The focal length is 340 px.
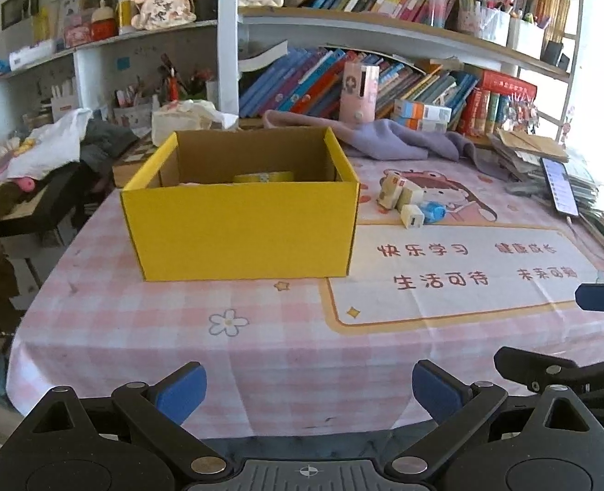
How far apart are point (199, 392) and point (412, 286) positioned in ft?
1.02

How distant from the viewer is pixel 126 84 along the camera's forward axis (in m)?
0.89

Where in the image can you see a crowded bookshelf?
(401, 38)

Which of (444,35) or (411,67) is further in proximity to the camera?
(411,67)

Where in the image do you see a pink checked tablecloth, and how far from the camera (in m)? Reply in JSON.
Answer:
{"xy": [134, 327], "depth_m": 0.315}

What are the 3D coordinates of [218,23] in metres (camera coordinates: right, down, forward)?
(-0.183, -0.490, 0.619)

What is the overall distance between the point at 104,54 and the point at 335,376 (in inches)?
41.66

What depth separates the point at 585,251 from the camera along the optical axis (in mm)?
483

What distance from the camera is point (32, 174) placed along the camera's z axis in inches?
22.18

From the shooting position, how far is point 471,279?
400 mm

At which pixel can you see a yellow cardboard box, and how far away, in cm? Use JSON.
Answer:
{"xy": [240, 231], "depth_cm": 34.3}

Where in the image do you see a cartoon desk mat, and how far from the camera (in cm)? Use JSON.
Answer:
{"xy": [453, 268], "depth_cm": 41.5}

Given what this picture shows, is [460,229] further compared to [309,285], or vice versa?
[460,229]

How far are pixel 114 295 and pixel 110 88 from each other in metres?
0.84

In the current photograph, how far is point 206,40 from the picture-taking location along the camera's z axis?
2.814ft

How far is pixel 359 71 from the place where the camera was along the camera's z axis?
0.70 metres

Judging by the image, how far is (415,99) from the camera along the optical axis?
2.697 feet

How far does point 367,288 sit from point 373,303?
23 mm

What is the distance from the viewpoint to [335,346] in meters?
0.31

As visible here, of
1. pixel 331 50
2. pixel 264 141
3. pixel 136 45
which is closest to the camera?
pixel 264 141

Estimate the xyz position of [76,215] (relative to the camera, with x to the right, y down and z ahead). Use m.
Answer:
(-0.568, -0.090, 0.728)
